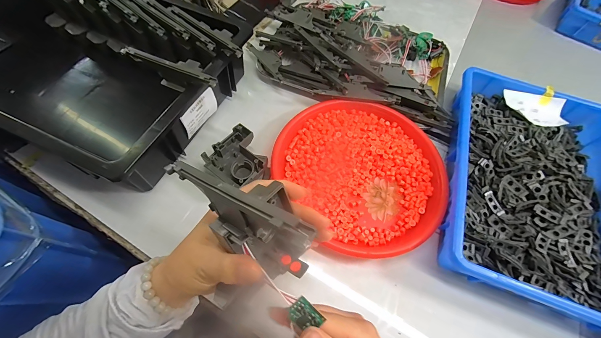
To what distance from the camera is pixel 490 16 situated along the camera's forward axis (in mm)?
657

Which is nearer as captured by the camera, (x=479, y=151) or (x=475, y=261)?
(x=475, y=261)

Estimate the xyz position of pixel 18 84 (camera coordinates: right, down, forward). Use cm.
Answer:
(-57.7, -17.3, 51.7)

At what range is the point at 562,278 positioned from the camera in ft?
1.099

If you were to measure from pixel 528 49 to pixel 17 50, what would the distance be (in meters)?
1.100

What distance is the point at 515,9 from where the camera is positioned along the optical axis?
0.689m

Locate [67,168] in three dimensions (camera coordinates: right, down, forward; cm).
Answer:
(-34.3, 0.0, 37.2)

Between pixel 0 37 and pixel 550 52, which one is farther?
pixel 550 52

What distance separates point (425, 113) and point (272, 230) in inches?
15.71

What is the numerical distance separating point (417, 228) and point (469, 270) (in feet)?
0.255

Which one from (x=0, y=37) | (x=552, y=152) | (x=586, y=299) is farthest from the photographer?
(x=0, y=37)

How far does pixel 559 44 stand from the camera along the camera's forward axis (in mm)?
614

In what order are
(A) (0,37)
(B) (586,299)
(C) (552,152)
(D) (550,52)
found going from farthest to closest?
1. (D) (550,52)
2. (A) (0,37)
3. (C) (552,152)
4. (B) (586,299)

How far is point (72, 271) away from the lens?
1.113 feet

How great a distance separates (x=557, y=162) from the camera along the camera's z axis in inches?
15.26

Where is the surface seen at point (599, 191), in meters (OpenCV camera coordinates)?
(0.459, 0.034, 0.388)

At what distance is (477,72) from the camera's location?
450 millimetres

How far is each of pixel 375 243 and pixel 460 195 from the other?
12.6 cm

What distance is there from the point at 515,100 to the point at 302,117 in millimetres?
382

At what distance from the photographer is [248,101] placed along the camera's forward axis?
46.1 cm

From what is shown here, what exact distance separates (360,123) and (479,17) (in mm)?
525

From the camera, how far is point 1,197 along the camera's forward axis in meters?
0.268

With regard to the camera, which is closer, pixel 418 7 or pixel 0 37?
pixel 0 37
